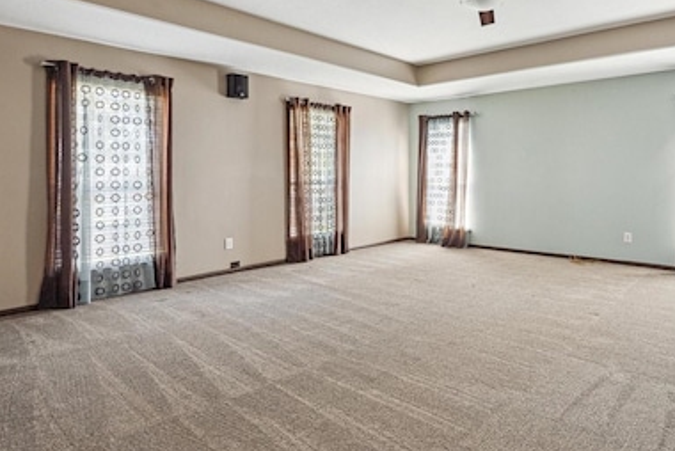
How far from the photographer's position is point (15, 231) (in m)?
4.61

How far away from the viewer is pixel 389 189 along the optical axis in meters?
7.80

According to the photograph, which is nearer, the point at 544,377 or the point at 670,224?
the point at 544,377

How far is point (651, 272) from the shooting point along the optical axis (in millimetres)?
4965

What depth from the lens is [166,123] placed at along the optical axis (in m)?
5.24

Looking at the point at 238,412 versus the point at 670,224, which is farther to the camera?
the point at 670,224

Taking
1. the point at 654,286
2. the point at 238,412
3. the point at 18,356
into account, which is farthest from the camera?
the point at 654,286

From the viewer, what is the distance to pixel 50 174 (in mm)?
4680

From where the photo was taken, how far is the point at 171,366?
331 cm

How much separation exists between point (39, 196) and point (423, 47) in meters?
4.11

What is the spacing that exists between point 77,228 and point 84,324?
102 centimetres

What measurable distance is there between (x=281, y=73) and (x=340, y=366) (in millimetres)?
3953

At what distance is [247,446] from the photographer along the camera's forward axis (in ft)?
7.64

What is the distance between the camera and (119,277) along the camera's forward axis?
5.19 m

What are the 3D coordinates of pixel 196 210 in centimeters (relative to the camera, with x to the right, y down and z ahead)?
(-152, -21, 568)

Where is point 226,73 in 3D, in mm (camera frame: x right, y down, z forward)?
(-1265, -1839, 5722)

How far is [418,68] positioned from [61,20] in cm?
410

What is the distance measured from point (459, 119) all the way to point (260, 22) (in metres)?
3.60

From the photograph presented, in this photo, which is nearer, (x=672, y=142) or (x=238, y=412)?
(x=238, y=412)

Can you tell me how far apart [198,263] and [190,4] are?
285cm

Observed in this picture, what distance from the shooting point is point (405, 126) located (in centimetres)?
794

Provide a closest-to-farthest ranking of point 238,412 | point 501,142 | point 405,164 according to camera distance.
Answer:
point 238,412
point 501,142
point 405,164

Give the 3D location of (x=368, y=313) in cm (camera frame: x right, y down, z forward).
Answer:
(31, 74, 414)
